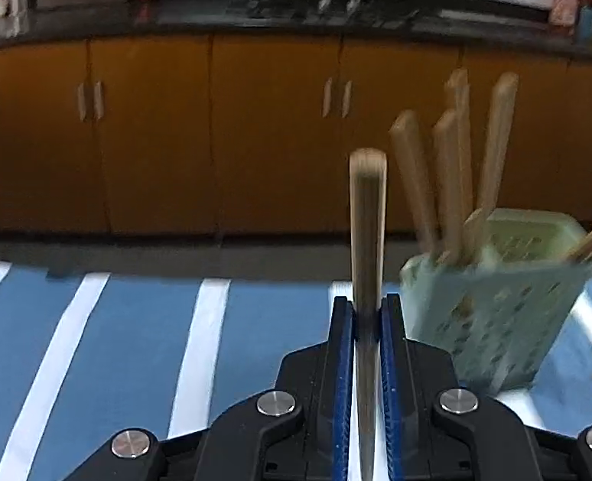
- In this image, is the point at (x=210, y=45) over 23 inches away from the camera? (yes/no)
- yes
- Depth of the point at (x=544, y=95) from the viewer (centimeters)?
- Estimated at 137.8 centimeters.
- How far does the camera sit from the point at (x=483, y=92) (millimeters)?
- It's roughly 1369 millimeters from the lens.
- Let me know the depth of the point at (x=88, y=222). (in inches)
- Approximately 60.7 inches.
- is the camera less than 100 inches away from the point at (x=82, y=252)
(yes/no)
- yes
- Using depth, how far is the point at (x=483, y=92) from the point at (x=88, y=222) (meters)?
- 1.401 meters
